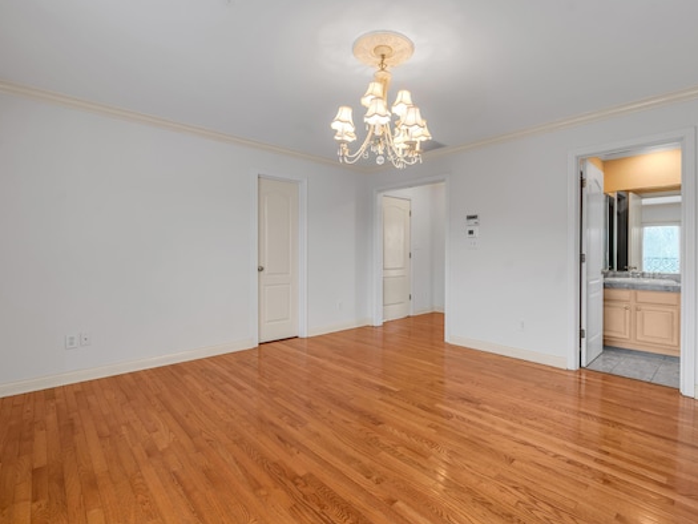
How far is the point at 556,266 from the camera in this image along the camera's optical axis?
3.70 meters

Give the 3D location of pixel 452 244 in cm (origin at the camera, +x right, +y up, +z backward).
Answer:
(138, 23, -469)

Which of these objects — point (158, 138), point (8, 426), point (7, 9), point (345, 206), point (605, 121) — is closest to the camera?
point (7, 9)

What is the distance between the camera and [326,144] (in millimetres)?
4698

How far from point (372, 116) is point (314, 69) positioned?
78cm

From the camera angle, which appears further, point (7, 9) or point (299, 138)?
point (299, 138)

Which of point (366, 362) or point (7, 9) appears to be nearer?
point (7, 9)

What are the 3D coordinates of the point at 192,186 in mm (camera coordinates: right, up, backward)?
(-1737, 838, -4222)

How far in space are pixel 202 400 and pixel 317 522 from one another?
1.76m

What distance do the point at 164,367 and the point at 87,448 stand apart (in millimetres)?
1618

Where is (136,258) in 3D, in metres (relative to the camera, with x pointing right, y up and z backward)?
(-2.14, 0.03, -3.86)

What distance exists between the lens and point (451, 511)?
1.66 m

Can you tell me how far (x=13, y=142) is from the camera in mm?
3296

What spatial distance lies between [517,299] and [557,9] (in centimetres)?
286

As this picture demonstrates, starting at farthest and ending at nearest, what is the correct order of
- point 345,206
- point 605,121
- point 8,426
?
point 345,206, point 605,121, point 8,426

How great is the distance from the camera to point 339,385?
3351 mm

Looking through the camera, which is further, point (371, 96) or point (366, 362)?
point (366, 362)

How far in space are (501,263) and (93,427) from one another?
4048mm

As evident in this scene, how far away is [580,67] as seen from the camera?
2.61m

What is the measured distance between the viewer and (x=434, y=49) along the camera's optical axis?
2460 mm

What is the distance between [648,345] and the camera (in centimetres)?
412

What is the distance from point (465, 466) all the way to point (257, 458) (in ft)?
4.00

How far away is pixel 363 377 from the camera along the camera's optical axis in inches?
140
